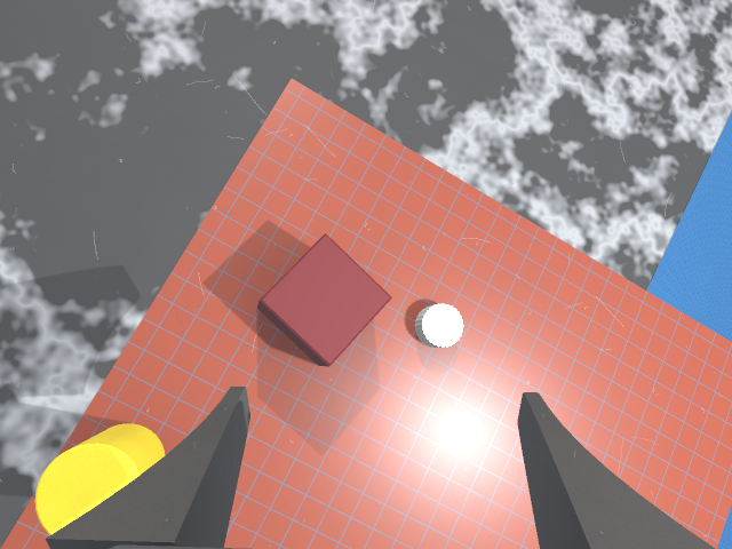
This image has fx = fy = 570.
<question>Which is at a greater distance from the camera, the cylinder at (94, 472) or the cap at (439, 326)?</question>
<answer>the cap</answer>
<question>Quick one: depth of the block at (324, 302)?</question>
<answer>about 285 millimeters</answer>
<question>Check whether the distance from the camera to pixel (535, 175) exceeds 240 millimeters. Write 1 for yes and 0 for no.</question>
<answer>1</answer>
<question>How far into the scene is pixel (583, 53), counting from the camera?</question>
<answer>about 398 millimeters</answer>
<question>Which of pixel (619, 62) and pixel (264, 175) is at the greater distance from the camera?</question>
<answer>pixel (619, 62)</answer>
<question>Depth estimate for pixel (259, 271), please.</question>
<answer>about 329 millimeters</answer>
<question>Along the viewing direction, how far away is pixel (435, 165)?</question>
<answer>about 361 millimeters</answer>
<question>distance pixel (264, 175) and the block at (324, 302)</question>
<answer>about 98 millimeters</answer>
